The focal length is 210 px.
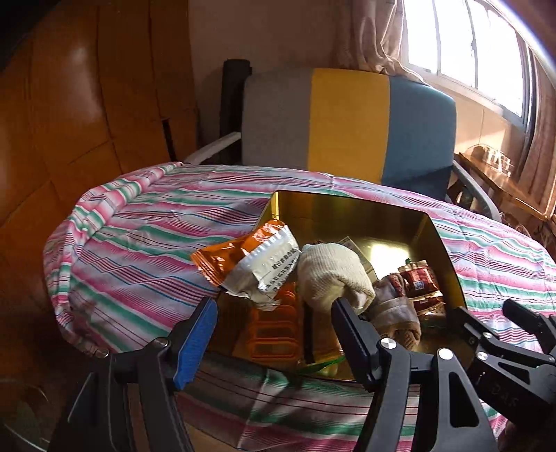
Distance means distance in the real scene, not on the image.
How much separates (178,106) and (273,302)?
4.790 ft

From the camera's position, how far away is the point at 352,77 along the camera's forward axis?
72.6 cm

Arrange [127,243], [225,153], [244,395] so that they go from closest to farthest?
[244,395]
[127,243]
[225,153]

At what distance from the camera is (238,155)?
1132 millimetres

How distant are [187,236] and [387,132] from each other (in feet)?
3.087

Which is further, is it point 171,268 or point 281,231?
point 171,268

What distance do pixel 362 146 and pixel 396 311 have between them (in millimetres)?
909

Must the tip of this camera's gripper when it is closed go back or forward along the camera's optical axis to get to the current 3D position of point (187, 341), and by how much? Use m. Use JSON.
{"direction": "back", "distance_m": 0.055}

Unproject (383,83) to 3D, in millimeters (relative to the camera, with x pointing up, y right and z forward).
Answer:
(735, 509, 683)

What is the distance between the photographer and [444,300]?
0.208 m

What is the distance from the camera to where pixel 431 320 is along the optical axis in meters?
0.188

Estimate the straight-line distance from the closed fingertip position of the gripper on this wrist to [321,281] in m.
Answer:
0.048

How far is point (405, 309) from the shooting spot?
175 mm

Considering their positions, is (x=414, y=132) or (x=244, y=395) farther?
(x=414, y=132)

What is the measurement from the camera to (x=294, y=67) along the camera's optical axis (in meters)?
0.898

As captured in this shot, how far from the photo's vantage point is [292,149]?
998 mm

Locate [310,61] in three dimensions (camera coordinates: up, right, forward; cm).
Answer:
(98.9, 20.0, 84.4)

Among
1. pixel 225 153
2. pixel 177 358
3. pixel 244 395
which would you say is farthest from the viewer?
pixel 225 153

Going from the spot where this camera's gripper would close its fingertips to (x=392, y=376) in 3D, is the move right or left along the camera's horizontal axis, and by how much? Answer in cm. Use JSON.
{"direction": "right", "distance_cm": 4.0}

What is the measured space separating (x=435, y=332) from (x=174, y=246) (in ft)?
1.362

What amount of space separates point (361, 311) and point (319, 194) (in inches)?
8.70

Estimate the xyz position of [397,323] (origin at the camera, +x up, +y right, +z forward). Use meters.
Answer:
(-0.079, 0.120, 0.173)

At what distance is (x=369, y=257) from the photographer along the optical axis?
300 millimetres

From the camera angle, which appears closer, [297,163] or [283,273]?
[283,273]

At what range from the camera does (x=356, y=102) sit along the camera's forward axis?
2.541ft

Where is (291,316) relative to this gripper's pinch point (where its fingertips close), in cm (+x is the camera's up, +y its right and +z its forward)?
(-3.7, 1.7, 6.7)

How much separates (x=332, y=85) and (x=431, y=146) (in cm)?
55.0
